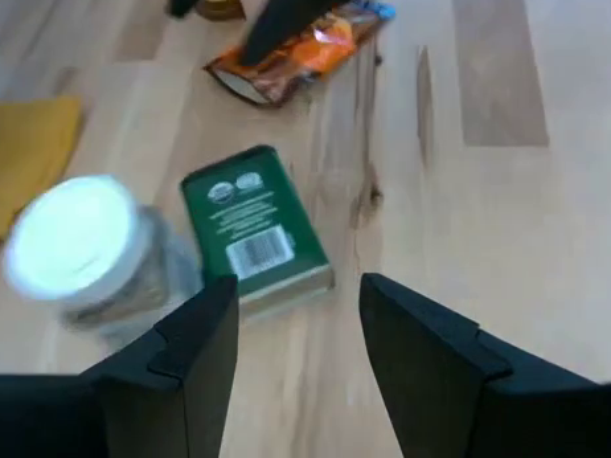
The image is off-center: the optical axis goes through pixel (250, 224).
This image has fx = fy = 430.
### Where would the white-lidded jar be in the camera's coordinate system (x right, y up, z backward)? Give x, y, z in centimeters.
[-4.8, -1.1, -13.4]

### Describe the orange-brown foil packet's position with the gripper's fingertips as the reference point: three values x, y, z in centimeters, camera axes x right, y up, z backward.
[3.2, 13.4, -17.8]

